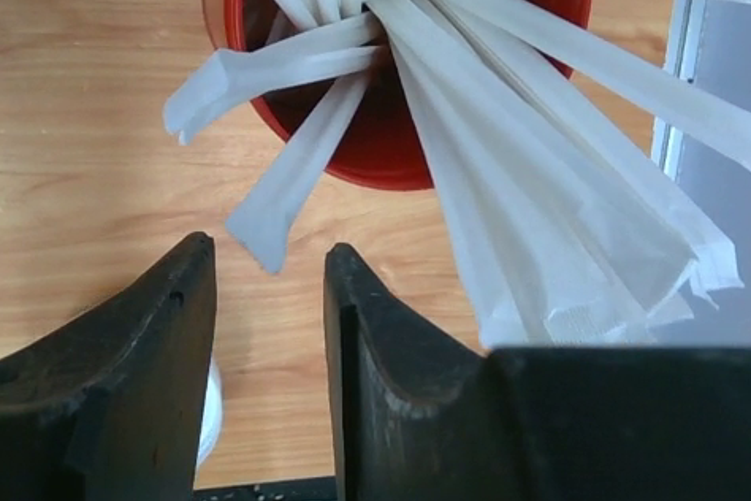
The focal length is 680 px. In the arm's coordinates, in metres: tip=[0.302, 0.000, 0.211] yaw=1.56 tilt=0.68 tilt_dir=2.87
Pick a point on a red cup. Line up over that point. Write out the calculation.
Red cup: pixel (377, 162)
Where the gripper would land: (206, 118)
Offset right in the picture ≈ 0.042 m
Offset up in the picture ≈ 0.005 m (measured in the arm's xy plane; from this camera angle, the point appears below the landing spot)
Picture right, in the arm's axes = (cos(yaw), sin(yaw)) = (cos(1.56), sin(1.56)) = (0.011, 1.000)
Picture up, in the arm's axes = (-sin(yaw), cos(yaw)) = (-1.000, 0.011)
Move = offset right · picture right + offset up · picture up = 0.042 · (0.011, 1.000) + 0.005 · (-1.000, 0.011) = (-0.005, 0.042) m
Target = tip + move = (0.302, 0.000) + (-0.005, 0.042) = (0.297, 0.042) m
Distance to move = √((-0.005)² + 0.042²) = 0.042 m
Lined up already (within 0.02 m)? 0.042 ≥ 0.02, so no
